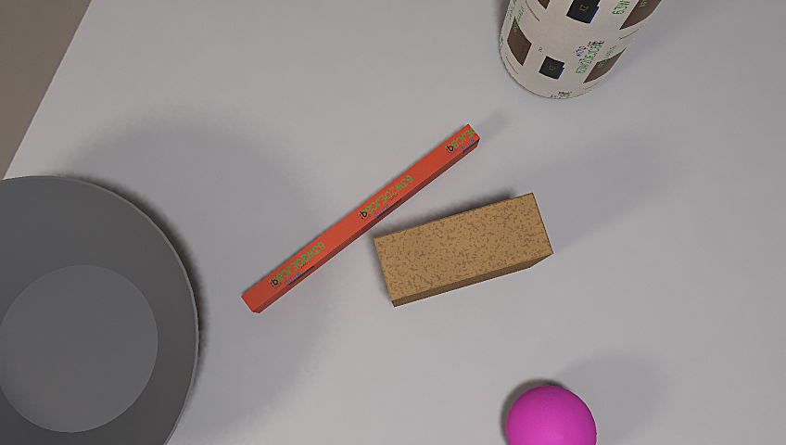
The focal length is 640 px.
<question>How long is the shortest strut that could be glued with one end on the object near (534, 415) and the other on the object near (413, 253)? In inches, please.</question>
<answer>2.3 in.</answer>
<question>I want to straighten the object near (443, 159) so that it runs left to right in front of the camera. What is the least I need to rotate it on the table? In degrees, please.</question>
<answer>38 degrees.</answer>
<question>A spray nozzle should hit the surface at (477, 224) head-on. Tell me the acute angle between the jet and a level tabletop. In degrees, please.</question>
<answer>90 degrees.</answer>
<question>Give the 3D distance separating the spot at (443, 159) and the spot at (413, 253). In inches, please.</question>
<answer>2.9 in.</answer>
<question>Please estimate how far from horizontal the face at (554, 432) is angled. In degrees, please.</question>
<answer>9 degrees.</answer>
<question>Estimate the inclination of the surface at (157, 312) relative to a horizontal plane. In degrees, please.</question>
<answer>49 degrees.</answer>
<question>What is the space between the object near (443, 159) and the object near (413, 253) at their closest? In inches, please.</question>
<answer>0.6 in.</answer>
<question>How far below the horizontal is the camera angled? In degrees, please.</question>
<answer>79 degrees.</answer>
